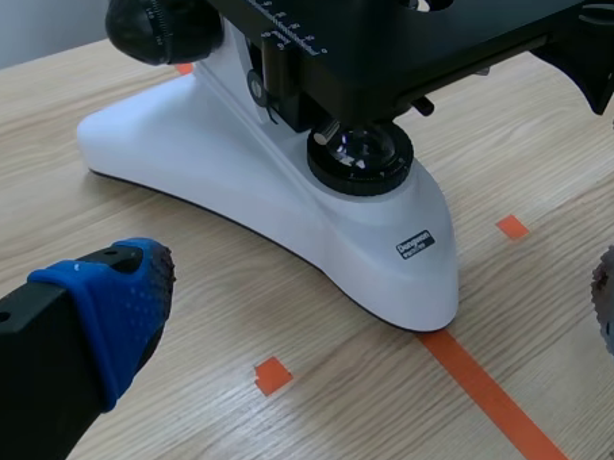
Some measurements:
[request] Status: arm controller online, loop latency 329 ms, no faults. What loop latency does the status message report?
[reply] The reported loop latency is 329 ms.
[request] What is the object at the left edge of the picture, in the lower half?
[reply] It is a black gripper finger with a blue covering on its tip.
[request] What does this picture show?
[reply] A white and black microscope stands on a light wood-grain table marked with pieces of orange tape, with a blue-covered gripper finger at the left edge.
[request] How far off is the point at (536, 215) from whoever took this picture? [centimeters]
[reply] 40.8 cm
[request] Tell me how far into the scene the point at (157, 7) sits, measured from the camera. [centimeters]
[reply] 28.6 cm
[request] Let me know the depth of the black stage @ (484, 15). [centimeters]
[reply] 22.9 cm
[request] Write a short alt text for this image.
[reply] Close view from a gripper of a microscope's base and stage on a wooden tabletop.
